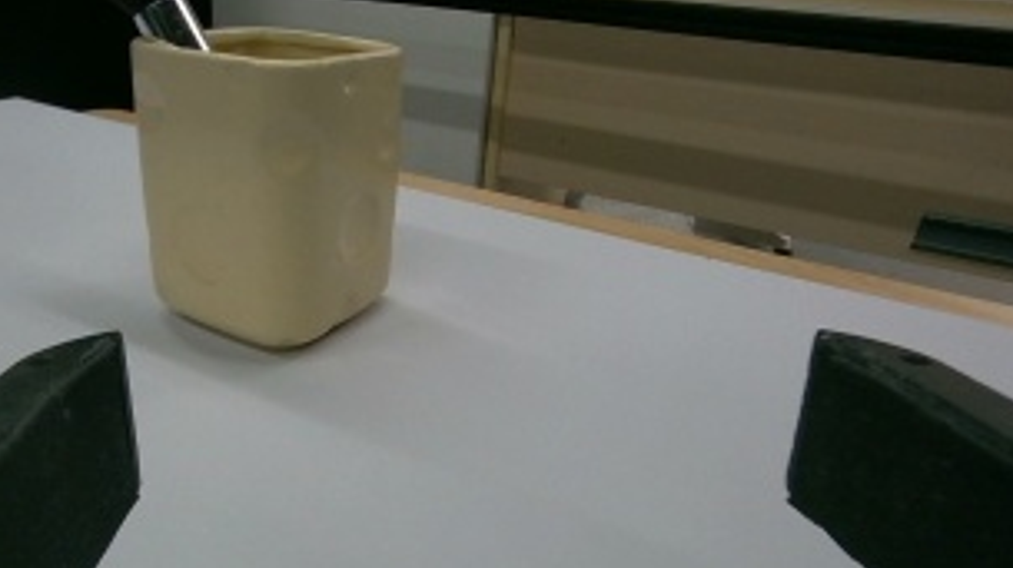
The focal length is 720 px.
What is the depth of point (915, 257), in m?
1.224
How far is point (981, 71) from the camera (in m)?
1.070
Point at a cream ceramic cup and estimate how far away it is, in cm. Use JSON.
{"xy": [267, 111], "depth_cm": 23.1}
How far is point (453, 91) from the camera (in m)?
1.516
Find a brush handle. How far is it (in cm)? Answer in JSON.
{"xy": [164, 21], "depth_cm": 25.1}
